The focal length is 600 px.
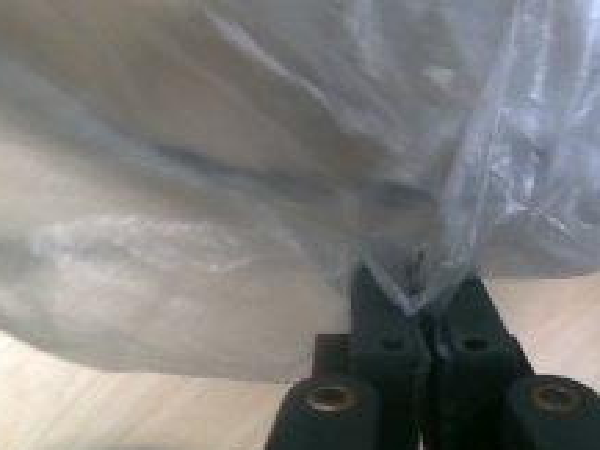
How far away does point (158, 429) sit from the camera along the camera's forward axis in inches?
12.27

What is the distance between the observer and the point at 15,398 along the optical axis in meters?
0.30

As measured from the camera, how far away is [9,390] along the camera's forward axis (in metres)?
0.31

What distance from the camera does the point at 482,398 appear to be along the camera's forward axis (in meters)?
0.08

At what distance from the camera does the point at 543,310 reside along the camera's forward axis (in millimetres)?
349

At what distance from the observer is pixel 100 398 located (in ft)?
1.02

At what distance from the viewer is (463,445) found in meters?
0.08

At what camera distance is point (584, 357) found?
1.140 feet

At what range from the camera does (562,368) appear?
0.34 m
